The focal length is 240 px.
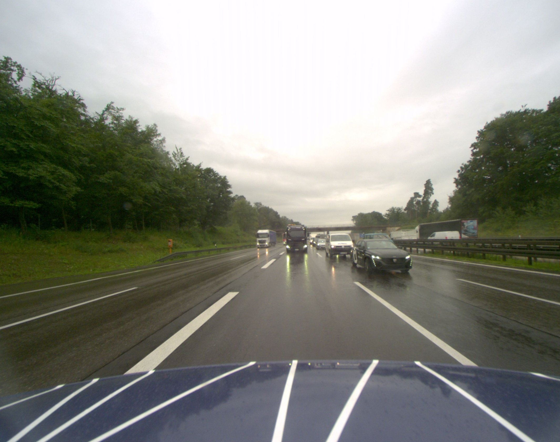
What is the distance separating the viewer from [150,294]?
7.88 meters

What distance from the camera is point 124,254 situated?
2068cm

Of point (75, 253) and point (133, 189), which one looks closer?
point (75, 253)

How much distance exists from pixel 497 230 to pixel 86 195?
61.3m

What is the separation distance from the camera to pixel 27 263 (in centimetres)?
1354

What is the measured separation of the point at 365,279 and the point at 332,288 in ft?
7.33

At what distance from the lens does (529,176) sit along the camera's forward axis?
147 ft

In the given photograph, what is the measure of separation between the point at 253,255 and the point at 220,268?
39.0ft

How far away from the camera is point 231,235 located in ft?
200

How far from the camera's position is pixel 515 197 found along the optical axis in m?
45.4

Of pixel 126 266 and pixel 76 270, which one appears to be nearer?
pixel 76 270

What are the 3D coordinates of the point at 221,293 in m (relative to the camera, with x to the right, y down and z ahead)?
(-1.84, 2.33, 7.54)

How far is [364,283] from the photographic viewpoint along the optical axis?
8.11 m

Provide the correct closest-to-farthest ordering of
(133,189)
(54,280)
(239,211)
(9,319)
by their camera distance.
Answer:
1. (9,319)
2. (54,280)
3. (133,189)
4. (239,211)

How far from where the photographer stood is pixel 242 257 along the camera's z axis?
24057 millimetres

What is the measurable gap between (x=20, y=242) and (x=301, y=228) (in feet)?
71.9

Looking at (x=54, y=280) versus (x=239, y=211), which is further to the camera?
(x=239, y=211)

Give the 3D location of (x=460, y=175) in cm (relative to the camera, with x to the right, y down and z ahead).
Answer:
(4577, -1137, 5851)

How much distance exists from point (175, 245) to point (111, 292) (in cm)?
2128

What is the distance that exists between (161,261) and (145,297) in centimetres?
1469

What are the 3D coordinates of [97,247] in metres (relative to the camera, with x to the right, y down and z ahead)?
(-13.92, 2.14, 19.21)

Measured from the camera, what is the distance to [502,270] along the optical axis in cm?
980

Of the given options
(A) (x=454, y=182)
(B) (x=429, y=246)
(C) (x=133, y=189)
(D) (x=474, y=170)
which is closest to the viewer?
(B) (x=429, y=246)
